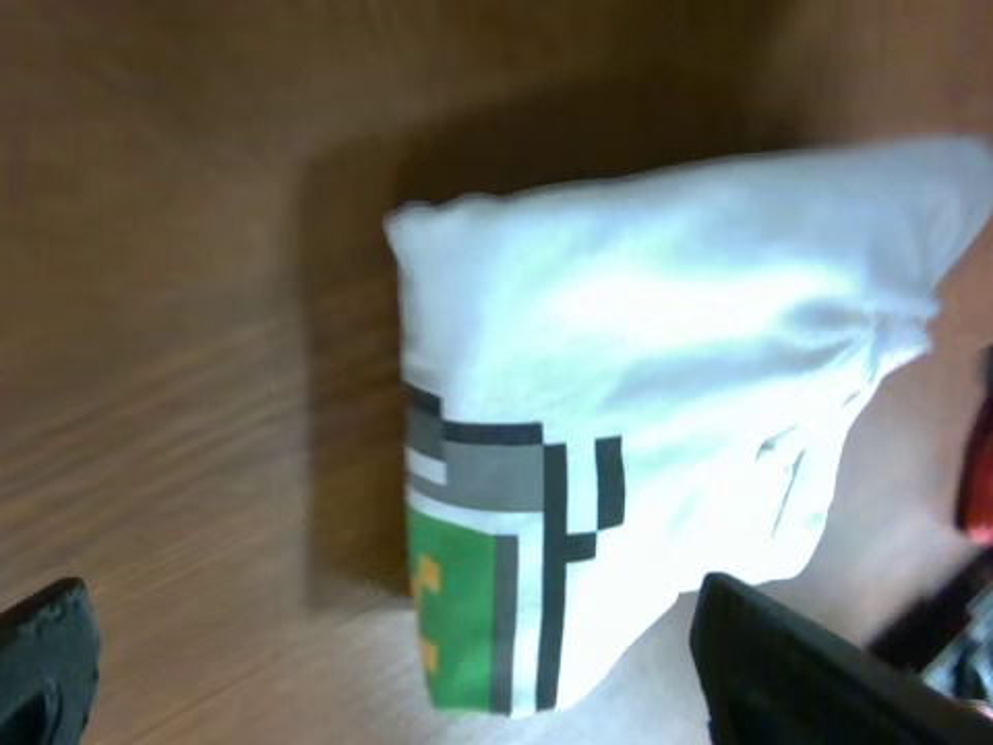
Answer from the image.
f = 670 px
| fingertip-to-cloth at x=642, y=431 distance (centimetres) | 13.9 |
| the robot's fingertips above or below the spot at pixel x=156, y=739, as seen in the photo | above |
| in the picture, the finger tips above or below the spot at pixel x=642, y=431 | below |
